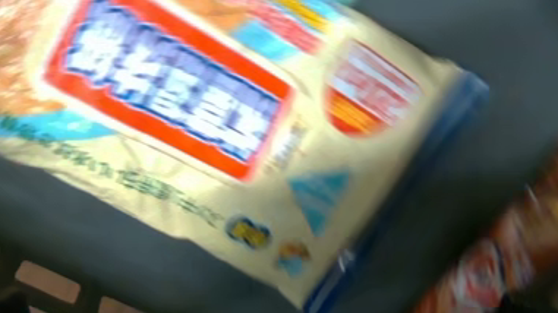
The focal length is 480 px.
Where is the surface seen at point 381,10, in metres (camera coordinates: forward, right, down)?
(0.214, 0.046, -0.065)

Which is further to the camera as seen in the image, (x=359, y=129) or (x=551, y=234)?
(x=551, y=234)

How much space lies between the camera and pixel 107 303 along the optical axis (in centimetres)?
20.7

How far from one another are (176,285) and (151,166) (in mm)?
78

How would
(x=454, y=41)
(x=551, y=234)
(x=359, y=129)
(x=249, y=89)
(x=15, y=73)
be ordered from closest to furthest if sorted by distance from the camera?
(x=15, y=73)
(x=249, y=89)
(x=359, y=129)
(x=454, y=41)
(x=551, y=234)

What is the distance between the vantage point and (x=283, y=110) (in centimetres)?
18.5

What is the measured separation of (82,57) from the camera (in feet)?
0.51

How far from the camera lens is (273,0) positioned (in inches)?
6.72

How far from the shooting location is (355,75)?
7.51 inches

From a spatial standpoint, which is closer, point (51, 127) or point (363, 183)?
point (51, 127)

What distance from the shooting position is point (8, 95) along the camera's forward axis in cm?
15.5

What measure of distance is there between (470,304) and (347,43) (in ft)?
0.51

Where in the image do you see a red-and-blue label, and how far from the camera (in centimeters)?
(166,119), 17.1 centimeters

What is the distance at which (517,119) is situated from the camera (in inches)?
9.73

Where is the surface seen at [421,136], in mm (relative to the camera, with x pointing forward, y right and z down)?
(219, 64, -9)

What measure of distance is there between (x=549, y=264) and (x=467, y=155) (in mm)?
76

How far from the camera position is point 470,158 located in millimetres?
249

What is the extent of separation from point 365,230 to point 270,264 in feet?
0.16
